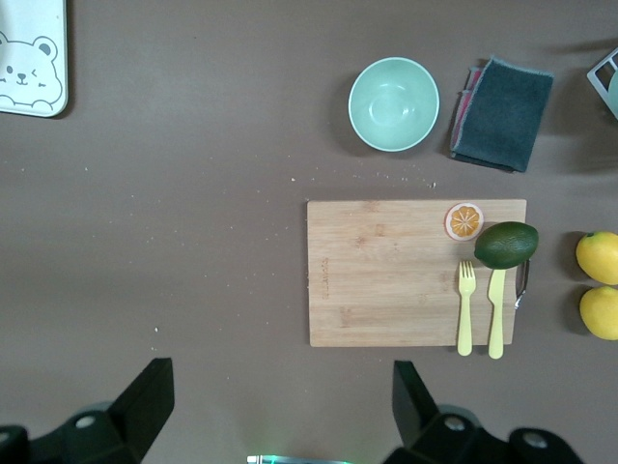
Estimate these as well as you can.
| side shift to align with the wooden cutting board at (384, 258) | 127mm right |
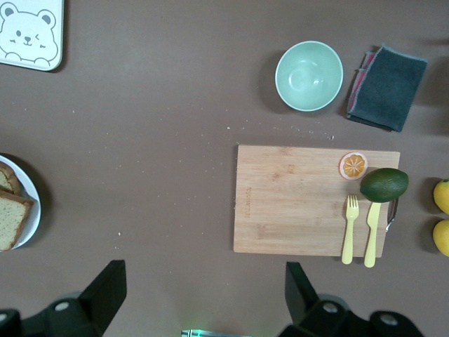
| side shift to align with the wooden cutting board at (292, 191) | 151mm right |
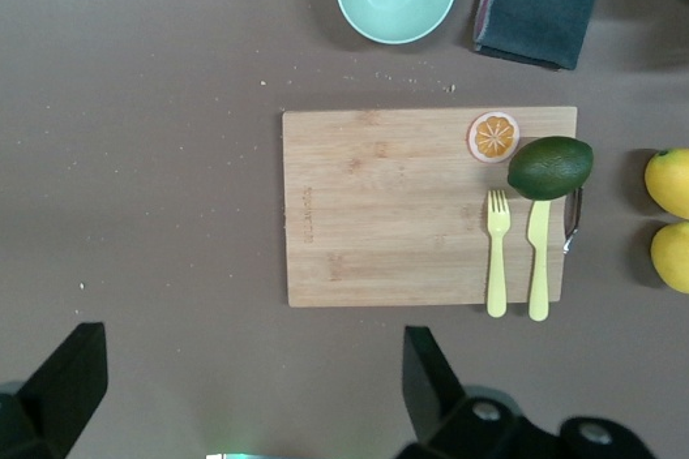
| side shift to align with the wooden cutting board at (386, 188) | 122mm right |
